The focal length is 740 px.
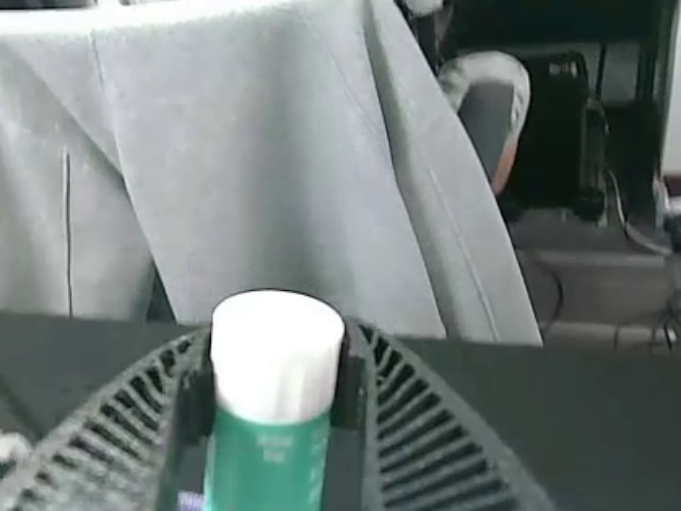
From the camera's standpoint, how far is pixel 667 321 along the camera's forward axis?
4.834 feet

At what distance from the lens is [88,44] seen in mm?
625

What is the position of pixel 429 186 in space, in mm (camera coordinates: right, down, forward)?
(79, -62, 656)

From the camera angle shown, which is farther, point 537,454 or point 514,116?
point 514,116

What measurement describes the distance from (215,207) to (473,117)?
514 millimetres

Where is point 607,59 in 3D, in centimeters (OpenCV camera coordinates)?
(61.8, -45.6, 172.2)

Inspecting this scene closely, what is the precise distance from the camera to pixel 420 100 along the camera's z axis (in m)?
0.626

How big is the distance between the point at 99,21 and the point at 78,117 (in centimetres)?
10.1

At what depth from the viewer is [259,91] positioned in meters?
0.615

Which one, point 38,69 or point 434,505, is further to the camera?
point 38,69

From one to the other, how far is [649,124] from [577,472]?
59.89 inches

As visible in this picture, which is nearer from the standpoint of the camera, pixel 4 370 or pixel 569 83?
pixel 4 370

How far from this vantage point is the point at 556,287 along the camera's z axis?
1.624 m

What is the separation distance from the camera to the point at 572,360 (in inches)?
20.48

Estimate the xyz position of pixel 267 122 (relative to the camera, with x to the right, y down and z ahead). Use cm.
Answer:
(-6.4, -11.6, 63.4)

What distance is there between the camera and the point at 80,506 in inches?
3.45

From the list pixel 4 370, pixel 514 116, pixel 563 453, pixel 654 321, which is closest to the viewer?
pixel 563 453

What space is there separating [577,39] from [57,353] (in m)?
1.466

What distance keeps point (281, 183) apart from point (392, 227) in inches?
4.29

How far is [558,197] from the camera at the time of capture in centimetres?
189.7

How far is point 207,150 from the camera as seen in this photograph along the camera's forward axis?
2.109 feet

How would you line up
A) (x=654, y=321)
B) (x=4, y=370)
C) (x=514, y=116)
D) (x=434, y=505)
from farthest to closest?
(x=654, y=321), (x=514, y=116), (x=4, y=370), (x=434, y=505)

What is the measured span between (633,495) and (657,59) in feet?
4.858
